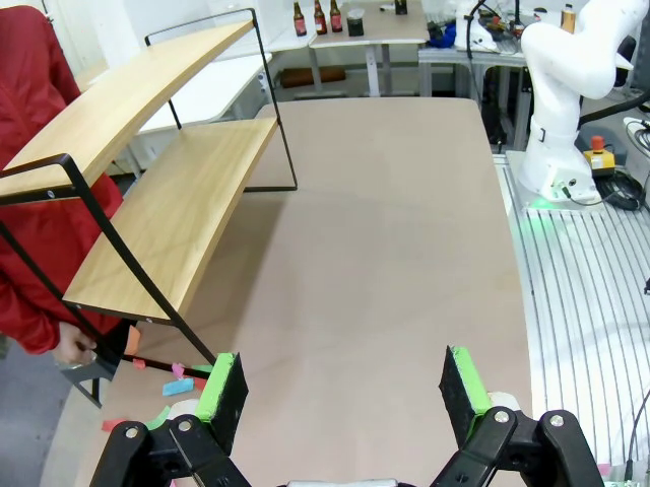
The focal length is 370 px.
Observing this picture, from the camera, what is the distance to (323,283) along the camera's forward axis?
0.55 meters

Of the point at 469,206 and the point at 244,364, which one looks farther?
the point at 469,206

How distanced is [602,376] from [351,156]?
2.183ft

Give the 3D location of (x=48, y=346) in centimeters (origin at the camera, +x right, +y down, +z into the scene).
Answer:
(-55.5, 18.9, 55.6)

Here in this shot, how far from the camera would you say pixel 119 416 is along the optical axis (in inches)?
17.31

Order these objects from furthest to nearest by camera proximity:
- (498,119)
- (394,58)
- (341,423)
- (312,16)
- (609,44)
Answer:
(394,58)
(498,119)
(312,16)
(609,44)
(341,423)

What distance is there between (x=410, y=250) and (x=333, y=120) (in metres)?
0.47

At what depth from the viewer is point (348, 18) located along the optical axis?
160.8 centimetres

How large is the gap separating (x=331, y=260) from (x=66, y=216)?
1.616ft

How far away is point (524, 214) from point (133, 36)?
6.262 ft

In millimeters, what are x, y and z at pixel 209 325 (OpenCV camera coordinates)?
(-183, 113, 530)

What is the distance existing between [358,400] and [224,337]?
21.5 centimetres

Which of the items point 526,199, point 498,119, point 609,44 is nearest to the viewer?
point 609,44

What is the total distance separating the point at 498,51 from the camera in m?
1.54

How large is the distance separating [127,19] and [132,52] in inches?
7.44

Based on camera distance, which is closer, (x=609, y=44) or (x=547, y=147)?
(x=609, y=44)

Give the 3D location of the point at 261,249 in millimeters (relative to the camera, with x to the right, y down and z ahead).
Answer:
(-118, -2, 622)

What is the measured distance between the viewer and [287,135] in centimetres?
87.5

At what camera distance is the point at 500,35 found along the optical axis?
166.6 cm

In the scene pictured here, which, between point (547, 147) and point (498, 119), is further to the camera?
point (498, 119)

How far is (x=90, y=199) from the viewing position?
0.23 m

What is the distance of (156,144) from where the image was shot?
1868 mm

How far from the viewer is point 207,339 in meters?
0.51
